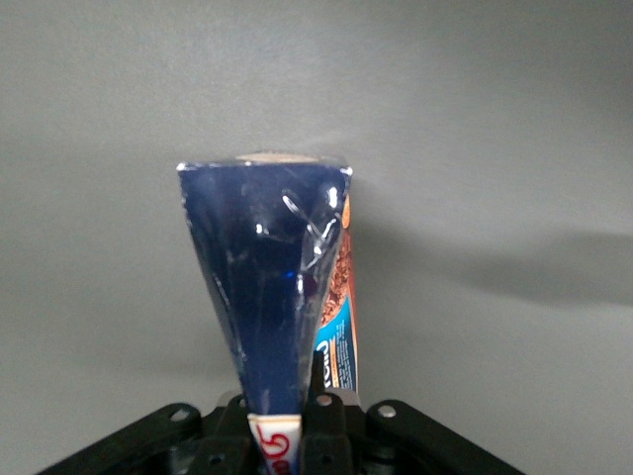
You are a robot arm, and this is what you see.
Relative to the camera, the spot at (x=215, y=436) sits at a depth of 94 millimeters.
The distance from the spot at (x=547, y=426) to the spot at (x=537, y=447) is 23 millimeters.
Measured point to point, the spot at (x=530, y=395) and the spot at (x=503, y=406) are 22 millimeters apart.
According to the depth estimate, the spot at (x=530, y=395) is 293 millimeters from the camera.
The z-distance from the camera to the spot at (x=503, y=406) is 298 millimeters.
